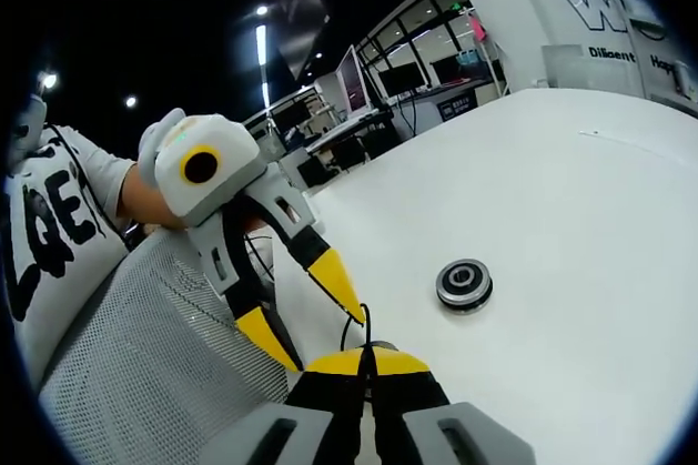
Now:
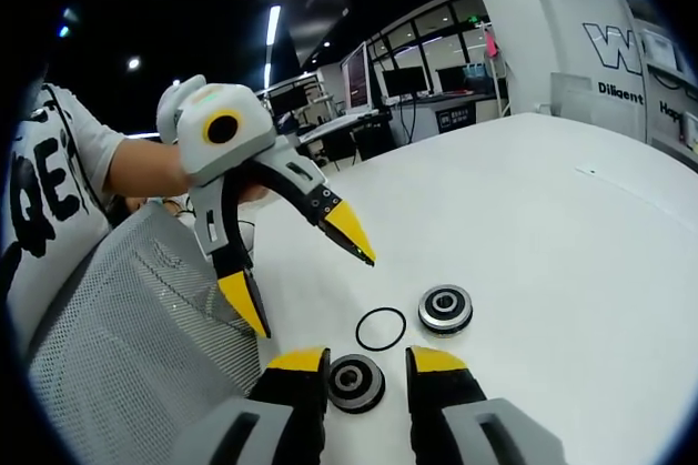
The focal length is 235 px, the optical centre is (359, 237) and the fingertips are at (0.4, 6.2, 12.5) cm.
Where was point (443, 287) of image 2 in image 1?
[458, 263]
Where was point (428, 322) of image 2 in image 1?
[447, 299]
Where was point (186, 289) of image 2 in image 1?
[210, 306]
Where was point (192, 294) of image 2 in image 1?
[217, 311]
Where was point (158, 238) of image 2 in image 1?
[175, 257]
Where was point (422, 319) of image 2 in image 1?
[440, 297]
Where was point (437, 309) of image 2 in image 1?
[455, 284]
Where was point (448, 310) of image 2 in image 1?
[466, 283]
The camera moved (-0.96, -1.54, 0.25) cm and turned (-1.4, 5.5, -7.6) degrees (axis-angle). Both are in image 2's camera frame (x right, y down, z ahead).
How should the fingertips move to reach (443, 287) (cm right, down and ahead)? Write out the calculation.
Match in image 1: (458, 263)
Lens distortion: small
With the camera's turn undone = (458, 263) rotated by (1.4, -5.5, 7.6) degrees = (428, 267)
Parallax in y = 267 - 287 = -20 px
Pixels from centre = 267 - 237 = 30 px
Depth = (focal length * move down - pixels from centre * move ahead) / parallax = (235 * (-1.54) - 30 * 0.25) / (-20) = (-361.9 - 7.5) / (-20) = -369.4 / (-20) = 18.5 cm
Right of the camera ≈ 7.0 cm
Down from the camera ≈ 4.2 cm
Offset = (right, down, depth) - fingertips = (7.0, 4.2, 18.5) - (0.4, 6.2, 12.5) = (6.6, -2.0, 6.0) cm
Is that point where the fingertips would close? no
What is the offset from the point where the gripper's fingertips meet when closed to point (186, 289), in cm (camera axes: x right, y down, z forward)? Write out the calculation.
Match in image 1: (210, 306)
Lens distortion: too large to triangulate
Depth by eye ≈ 20.4 cm
Right of the camera ≈ -19.1 cm
Down from the camera ≈ 5.7 cm
Offset = (right, down, depth) - fingertips = (-19.1, 5.7, 20.4) - (0.4, 6.2, 12.5) = (-19.5, -0.5, 7.9) cm
Is that point where the fingertips would close? no
